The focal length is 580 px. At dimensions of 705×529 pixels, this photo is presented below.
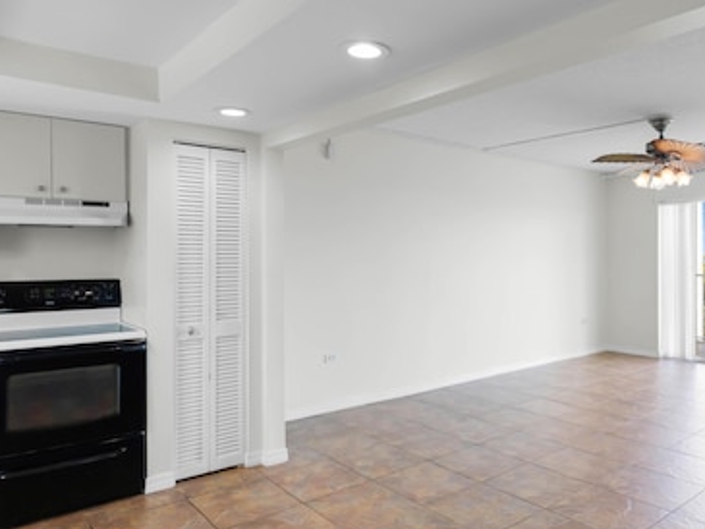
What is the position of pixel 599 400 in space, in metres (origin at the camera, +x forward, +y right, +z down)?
(5.26, 2.37, 1.30)

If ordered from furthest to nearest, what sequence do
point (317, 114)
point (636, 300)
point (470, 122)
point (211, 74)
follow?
point (636, 300) → point (470, 122) → point (317, 114) → point (211, 74)

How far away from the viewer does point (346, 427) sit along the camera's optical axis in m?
4.74

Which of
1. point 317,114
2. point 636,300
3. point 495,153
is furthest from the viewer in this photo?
point 636,300

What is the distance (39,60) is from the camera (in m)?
3.03

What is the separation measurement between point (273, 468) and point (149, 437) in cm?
82

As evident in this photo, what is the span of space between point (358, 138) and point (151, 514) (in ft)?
11.0

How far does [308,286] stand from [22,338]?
6.96ft

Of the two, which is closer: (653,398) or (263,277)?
(263,277)

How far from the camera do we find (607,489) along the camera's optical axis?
3340 mm

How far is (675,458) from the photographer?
3756 millimetres

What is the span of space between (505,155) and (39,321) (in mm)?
4739

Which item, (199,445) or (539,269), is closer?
(199,445)

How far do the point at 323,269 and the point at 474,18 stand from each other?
324cm

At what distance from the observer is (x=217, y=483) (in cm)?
380

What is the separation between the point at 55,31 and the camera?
2.86 meters

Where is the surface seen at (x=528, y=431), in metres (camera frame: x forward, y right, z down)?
(4.46, 1.42, 1.33)

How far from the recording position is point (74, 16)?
268cm

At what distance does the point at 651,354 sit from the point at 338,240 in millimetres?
4797

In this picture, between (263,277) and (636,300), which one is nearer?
(263,277)

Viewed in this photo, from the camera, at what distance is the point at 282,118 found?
3615 mm

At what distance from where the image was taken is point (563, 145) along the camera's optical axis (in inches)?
224

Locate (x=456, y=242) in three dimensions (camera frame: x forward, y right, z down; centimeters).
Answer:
(602, 113, -24)
